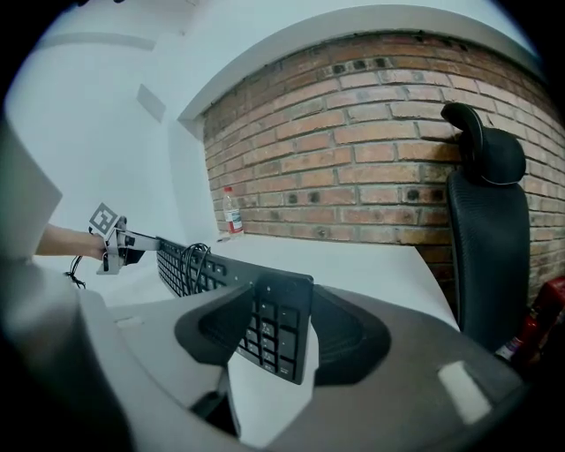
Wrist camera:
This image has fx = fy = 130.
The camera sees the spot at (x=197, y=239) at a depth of 64.8 cm.
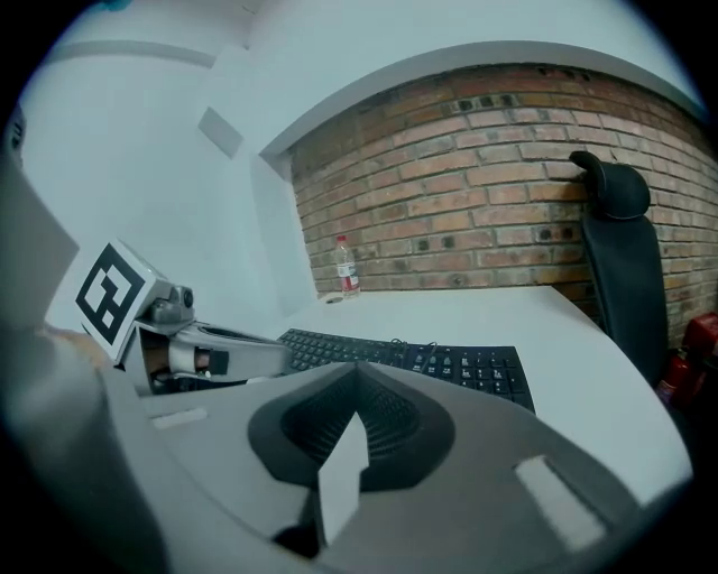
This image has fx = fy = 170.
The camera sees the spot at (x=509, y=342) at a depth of 21.8 cm.
